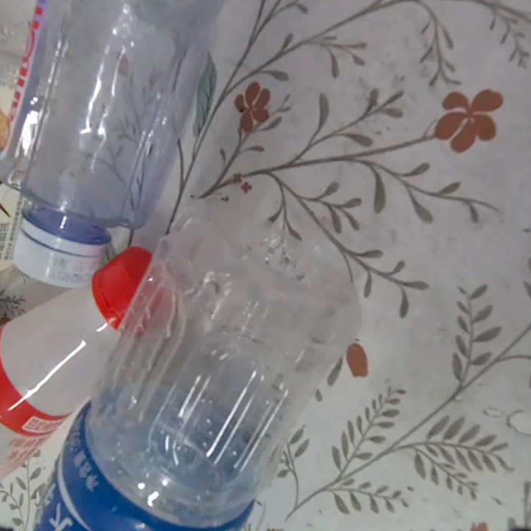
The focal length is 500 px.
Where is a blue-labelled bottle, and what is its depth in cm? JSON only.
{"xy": [218, 356], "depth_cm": 13.5}
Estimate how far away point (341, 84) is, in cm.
17.1
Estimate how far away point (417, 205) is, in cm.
16.0
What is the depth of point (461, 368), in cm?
15.6
